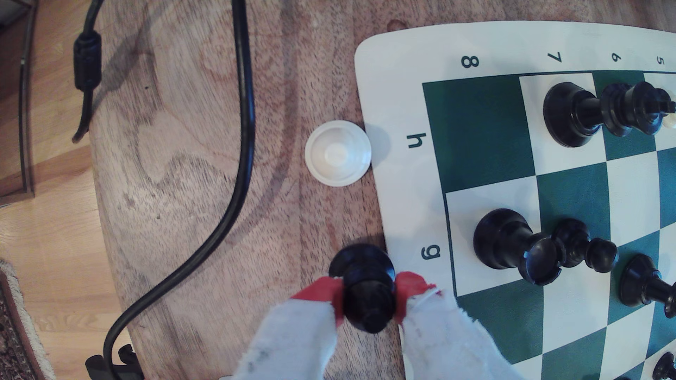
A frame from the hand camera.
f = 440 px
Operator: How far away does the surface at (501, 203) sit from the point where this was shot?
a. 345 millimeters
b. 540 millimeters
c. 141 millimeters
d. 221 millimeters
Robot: c.
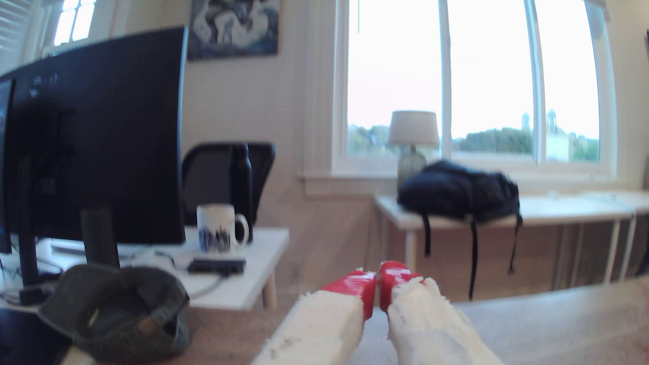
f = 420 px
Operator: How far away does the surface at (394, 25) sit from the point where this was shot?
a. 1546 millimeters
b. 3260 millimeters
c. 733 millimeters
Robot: a.
